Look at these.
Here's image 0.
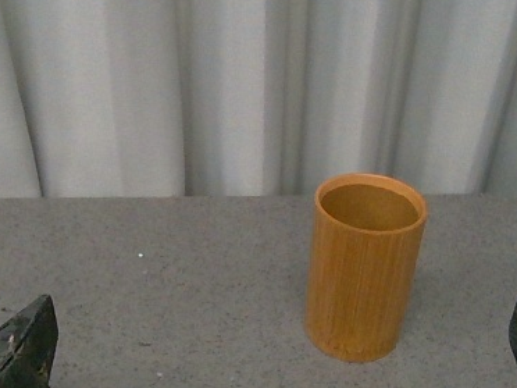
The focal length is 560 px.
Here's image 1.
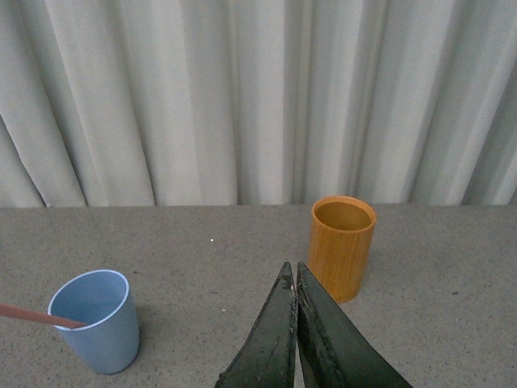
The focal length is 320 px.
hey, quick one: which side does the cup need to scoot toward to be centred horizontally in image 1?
right
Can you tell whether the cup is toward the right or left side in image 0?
right
